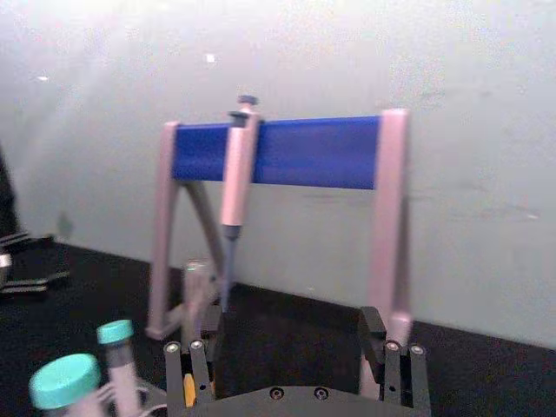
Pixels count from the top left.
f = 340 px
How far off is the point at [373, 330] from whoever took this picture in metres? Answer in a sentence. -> From where the picture was taken, the point at [373, 330] is about 0.145 m away.
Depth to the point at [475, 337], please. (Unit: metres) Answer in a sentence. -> The estimated depth of the point at [475, 337] from the camera is 0.410 m.
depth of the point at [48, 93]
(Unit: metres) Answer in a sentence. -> The point at [48, 93] lies at roughly 0.714 m from the camera.
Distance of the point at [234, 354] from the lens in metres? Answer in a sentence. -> The estimated depth of the point at [234, 354] from the camera is 0.408 m.
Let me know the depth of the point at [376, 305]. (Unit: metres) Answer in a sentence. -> The z-distance from the camera to the point at [376, 305] is 0.306 m.
